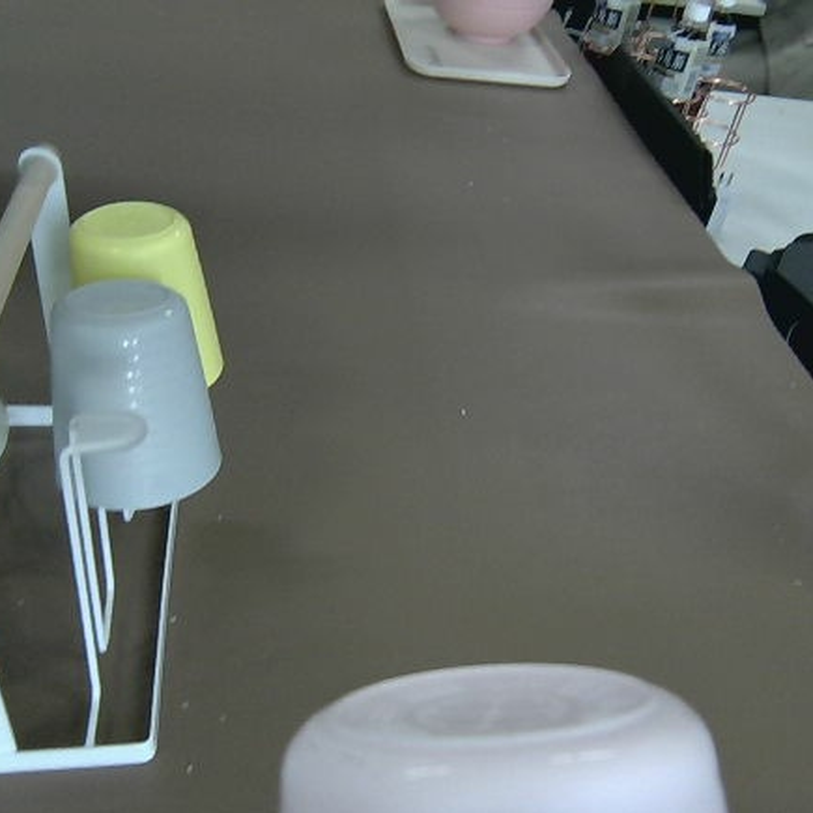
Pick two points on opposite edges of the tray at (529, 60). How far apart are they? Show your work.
Real size ≈ 22.1 cm
Edges: (397, 35), (555, 51)
Size in the image = √((555 - 397)² + (51 - 35)²) = 159 px
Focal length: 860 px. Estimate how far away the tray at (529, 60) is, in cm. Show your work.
Distance = focal length · real size / size in the image = 860 · 22.1 / 159 = 119.5 cm
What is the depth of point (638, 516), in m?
0.549
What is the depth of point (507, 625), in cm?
47.2
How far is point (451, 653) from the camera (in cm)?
45.4
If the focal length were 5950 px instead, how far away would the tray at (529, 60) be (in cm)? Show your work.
Distance = focal length · real size / size in the image = 5950 · 22.1 / 159 = 827.0 cm
